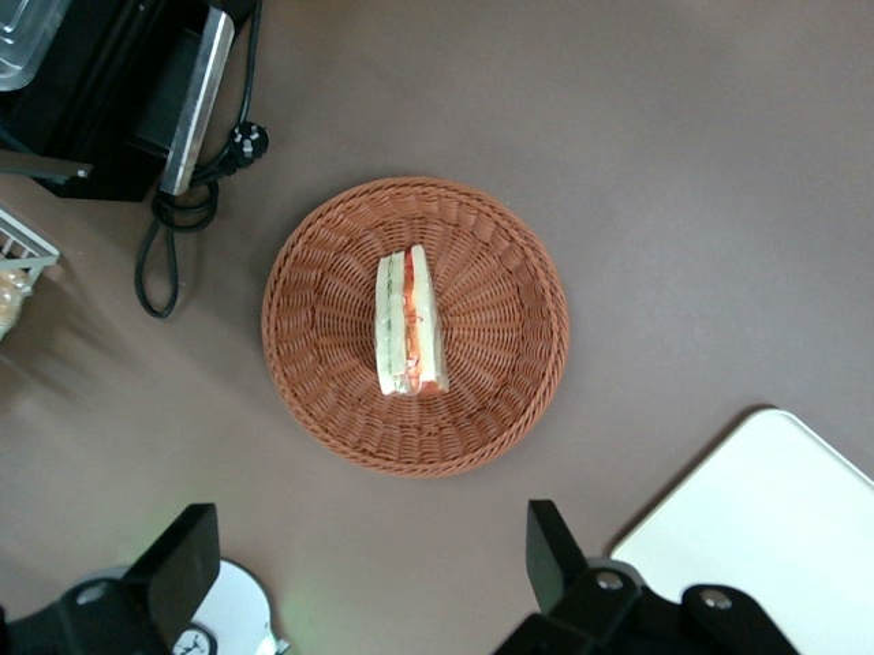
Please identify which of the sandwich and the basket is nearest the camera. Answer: The sandwich.
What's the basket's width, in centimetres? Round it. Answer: ~29 cm.
